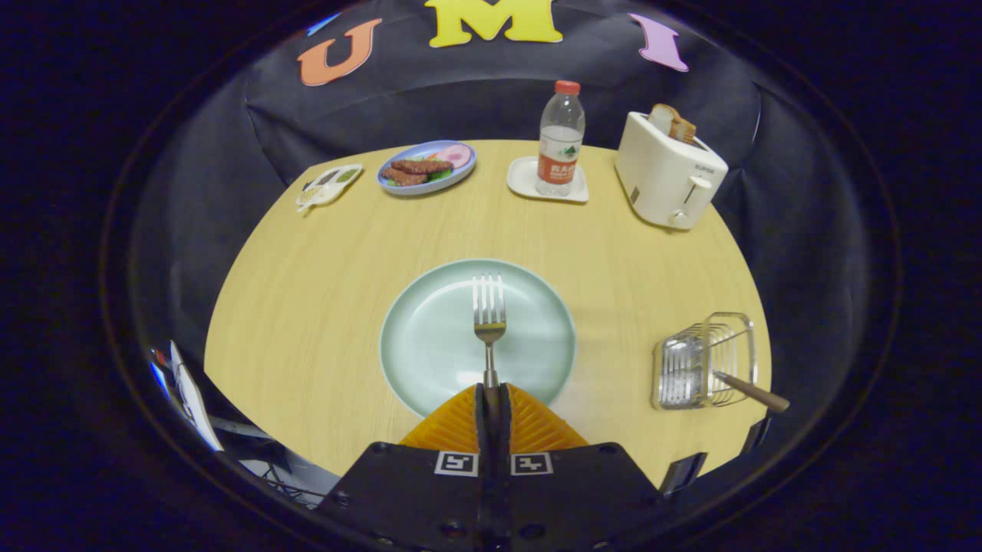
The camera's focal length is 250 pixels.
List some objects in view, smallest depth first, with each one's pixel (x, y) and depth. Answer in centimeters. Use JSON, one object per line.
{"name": "plastic water bottle", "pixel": [563, 118], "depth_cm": 24.7}
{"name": "light green plate", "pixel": [430, 351], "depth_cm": 24.8}
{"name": "white toaster", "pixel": [668, 182], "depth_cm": 26.2}
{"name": "brown sausage", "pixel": [403, 179], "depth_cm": 39.3}
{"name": "brown sausage", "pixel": [409, 166], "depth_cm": 40.2}
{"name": "white square plate", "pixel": [522, 175], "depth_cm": 42.2}
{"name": "blue oval plate", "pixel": [423, 149], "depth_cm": 47.0}

